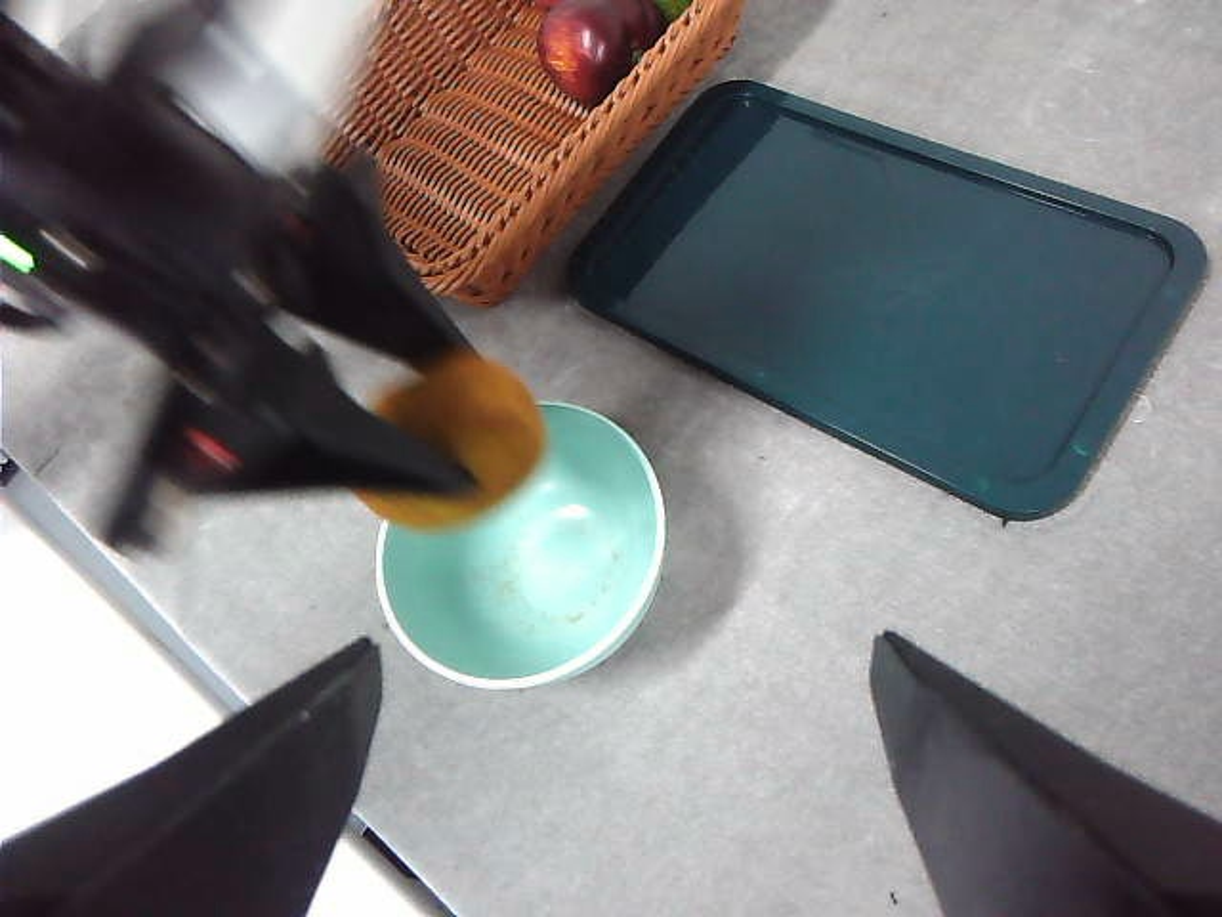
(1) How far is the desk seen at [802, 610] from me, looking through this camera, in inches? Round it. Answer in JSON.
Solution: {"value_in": 14}
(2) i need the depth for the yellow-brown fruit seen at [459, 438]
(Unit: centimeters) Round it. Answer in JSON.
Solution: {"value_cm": 27}
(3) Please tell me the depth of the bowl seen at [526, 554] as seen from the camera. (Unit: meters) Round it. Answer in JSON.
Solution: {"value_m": 0.40}
